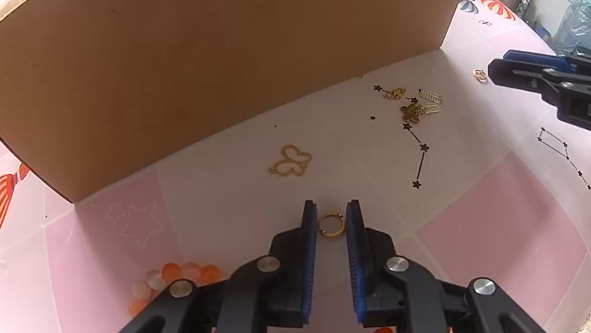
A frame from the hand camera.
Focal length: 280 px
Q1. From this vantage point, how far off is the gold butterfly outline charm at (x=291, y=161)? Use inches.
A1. Approximately 5.5 in.

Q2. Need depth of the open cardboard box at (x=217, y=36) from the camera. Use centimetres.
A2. It's about 10.0 cm away.

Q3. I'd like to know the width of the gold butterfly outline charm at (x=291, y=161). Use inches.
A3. I'd say 0.6 in.

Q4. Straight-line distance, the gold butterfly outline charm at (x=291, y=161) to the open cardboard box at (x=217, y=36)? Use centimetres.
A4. They're about 7.0 cm apart.

